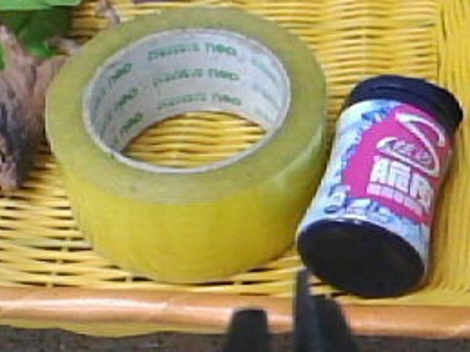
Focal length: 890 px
Determine whether the pink label is wider than 50 mm.
nope
Please tell me the depth of the ginger-like root at x=0, y=122 as seen from the camera. I need it in mm. No need to be exact. Tell me briefly.
About 370 mm.
Work out how far the tape is from the camera's viewpoint. I need it in mm. No need to be exact. Tell me briefly.
Estimated at 322 mm.
